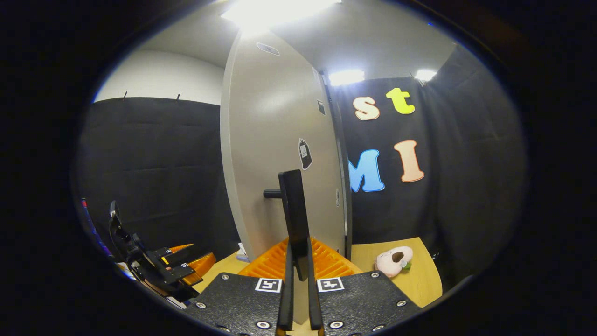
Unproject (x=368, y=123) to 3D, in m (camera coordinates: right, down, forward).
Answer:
(0.476, -0.373, 0.902)

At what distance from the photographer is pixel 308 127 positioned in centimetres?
25.3

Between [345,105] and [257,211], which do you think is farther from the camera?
[345,105]

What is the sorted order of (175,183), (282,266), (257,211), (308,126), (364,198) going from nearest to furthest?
(282,266)
(257,211)
(308,126)
(175,183)
(364,198)

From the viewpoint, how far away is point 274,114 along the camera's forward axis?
16.7 cm

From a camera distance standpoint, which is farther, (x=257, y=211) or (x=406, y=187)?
(x=406, y=187)

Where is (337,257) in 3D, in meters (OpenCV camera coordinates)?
(0.030, 0.078, 0.097)

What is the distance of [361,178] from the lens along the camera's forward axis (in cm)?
90.3

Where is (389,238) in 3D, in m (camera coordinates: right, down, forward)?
(0.615, 0.514, 0.783)

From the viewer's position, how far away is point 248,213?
11.8 centimetres

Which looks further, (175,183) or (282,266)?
(175,183)

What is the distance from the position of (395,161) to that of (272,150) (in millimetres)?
913

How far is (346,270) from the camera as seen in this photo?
7.6 centimetres

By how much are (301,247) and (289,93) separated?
9.43 inches

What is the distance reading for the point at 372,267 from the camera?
1.643 feet

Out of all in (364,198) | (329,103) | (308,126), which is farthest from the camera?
(364,198)

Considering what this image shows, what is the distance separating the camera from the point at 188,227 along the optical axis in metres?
0.666

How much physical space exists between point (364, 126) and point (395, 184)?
0.485m

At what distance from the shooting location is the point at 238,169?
117mm

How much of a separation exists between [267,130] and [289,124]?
5.3 centimetres

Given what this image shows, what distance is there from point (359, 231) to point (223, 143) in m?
1.034

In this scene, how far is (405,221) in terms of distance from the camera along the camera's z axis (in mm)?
742

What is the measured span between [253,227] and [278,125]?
0.440ft
